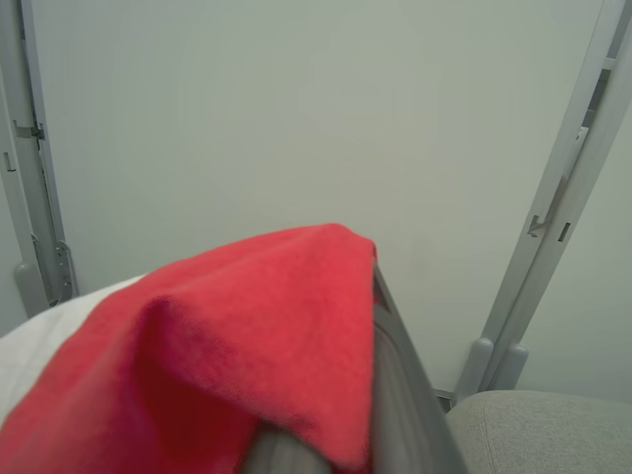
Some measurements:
distance from camera to the point at column 334, row 200 (cm) = 62.3
the point at column 475, row 344 z-depth (cm) = 61.5
the point at column 321, row 154 z-depth (cm) = 60.4
farther target (the point at column 59, row 126, the point at column 583, row 212) = point at column 59, row 126
the point at column 59, row 126 to the point at column 475, row 344 straight line (cm) = 94.4
the point at column 530, row 253 observed depth (cm) = 56.6
the point at column 618, row 303 observed depth (cm) = 54.7
the point at column 321, row 154 to the point at column 618, row 303 straight line (cm) = 61.0
